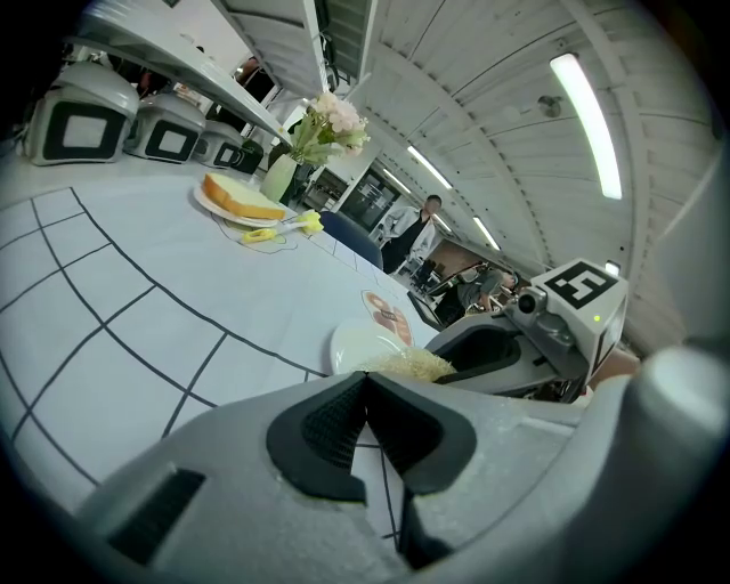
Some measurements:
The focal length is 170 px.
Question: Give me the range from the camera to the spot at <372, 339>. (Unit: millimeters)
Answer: 218 mm, roughly.

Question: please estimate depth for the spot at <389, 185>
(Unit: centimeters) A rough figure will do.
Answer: 422 cm, roughly.

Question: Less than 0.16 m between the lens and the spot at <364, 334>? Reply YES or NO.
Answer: NO

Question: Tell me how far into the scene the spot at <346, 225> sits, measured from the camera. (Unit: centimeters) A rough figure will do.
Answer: 60 cm, roughly.

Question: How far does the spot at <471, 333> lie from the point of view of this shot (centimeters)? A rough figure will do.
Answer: The spot at <471, 333> sits about 14 cm away.

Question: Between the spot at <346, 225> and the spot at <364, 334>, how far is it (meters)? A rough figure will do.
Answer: My estimate is 0.48 m.

